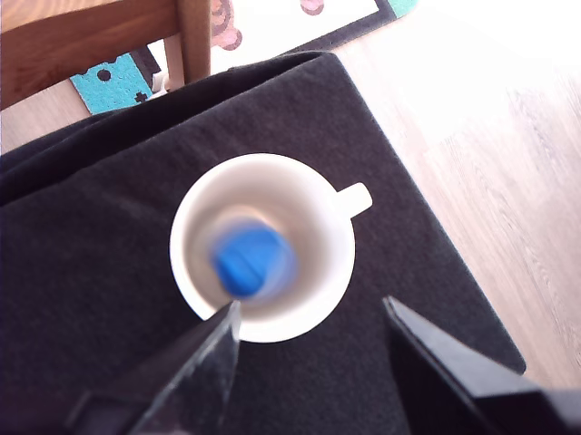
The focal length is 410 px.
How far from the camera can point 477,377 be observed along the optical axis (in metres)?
0.082

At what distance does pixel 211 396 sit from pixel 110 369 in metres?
0.142

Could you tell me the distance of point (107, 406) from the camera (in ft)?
0.201

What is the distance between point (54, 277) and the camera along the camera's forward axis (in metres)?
0.212

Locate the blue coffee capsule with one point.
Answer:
(248, 261)

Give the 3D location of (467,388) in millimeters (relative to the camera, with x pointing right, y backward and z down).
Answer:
(33, -78, 33)

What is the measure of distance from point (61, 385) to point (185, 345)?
0.153 meters

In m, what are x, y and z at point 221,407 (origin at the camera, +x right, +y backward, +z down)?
(-0.019, -0.110, 0.051)

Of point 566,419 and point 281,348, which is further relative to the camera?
point 281,348

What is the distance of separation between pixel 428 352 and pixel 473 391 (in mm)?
17

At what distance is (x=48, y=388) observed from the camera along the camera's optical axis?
0.207 metres

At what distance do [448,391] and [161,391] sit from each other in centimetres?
5.7

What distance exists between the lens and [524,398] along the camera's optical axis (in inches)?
2.38

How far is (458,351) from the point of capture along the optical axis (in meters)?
0.093

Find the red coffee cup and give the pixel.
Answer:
(262, 246)

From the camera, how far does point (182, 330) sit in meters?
0.229

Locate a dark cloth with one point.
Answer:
(110,227)

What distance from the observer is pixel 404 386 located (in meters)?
0.110
